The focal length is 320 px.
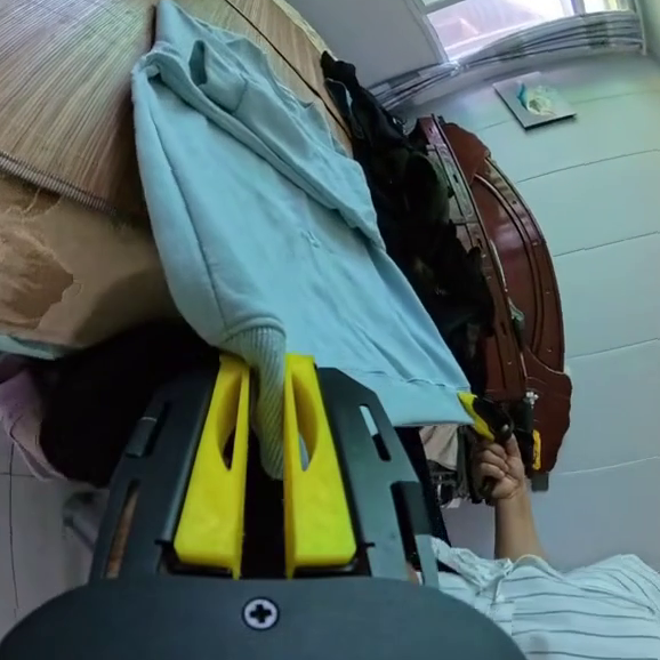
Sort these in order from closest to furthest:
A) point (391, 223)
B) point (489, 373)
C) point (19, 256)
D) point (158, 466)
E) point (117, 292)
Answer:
1. point (158, 466)
2. point (19, 256)
3. point (117, 292)
4. point (391, 223)
5. point (489, 373)

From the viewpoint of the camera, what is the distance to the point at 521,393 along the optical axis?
52.63 inches

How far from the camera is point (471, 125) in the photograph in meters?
2.12

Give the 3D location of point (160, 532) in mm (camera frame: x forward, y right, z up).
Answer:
(53, -35, -43)

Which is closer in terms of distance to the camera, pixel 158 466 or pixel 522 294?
pixel 158 466

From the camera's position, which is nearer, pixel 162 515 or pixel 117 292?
pixel 162 515

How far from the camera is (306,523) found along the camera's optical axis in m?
0.06

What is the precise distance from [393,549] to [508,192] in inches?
90.87

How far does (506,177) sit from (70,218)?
93.29 inches

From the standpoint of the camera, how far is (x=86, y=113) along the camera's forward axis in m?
0.20

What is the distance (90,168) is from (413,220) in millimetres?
903

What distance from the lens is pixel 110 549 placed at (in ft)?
0.15

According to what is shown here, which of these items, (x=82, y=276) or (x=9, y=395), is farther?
(x=9, y=395)

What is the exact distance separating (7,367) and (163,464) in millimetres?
674

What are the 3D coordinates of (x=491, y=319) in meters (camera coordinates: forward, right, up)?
(1.263, 0.664, 0.055)

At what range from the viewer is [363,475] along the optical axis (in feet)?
0.25

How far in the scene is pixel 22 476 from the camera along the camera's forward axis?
0.40 meters

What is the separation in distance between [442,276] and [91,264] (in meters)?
1.02

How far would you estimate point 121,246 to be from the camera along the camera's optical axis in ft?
0.77

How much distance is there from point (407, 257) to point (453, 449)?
2.500 feet

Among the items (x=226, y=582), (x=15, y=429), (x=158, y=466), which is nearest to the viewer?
(x=226, y=582)

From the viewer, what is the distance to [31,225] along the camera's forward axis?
16.7 centimetres

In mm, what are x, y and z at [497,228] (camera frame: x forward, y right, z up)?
(1778, 1003, 601)
